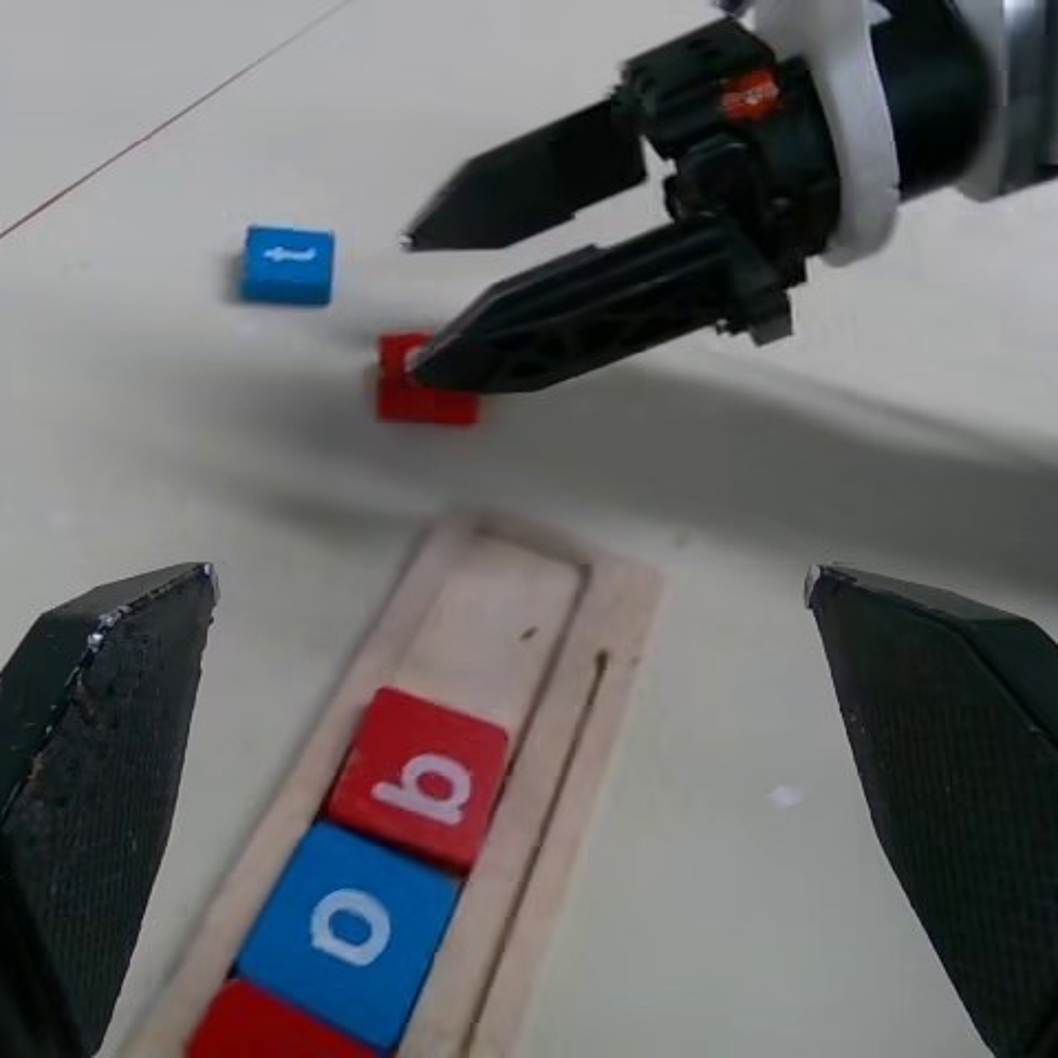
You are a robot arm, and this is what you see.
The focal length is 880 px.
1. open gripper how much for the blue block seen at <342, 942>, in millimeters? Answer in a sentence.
A gripper closing on the blue block seen at <342, 942> needs an opening of about 30 mm.
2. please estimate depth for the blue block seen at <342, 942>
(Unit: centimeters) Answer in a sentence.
The blue block seen at <342, 942> is at a depth of 15.3 cm.
